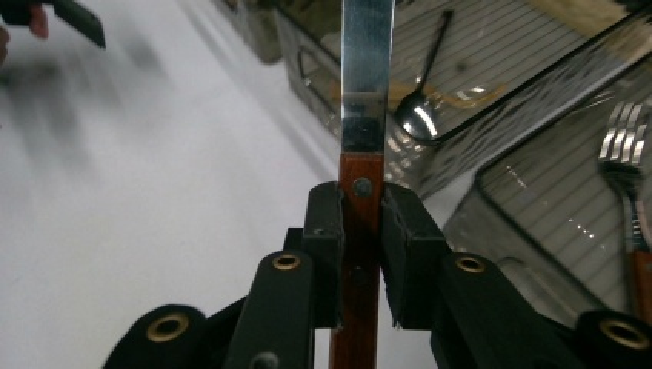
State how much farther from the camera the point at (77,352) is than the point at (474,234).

26 mm

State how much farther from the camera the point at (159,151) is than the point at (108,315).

59 mm

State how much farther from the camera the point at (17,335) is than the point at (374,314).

107 mm

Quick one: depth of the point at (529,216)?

212 mm

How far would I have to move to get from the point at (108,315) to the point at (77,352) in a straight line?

23 mm

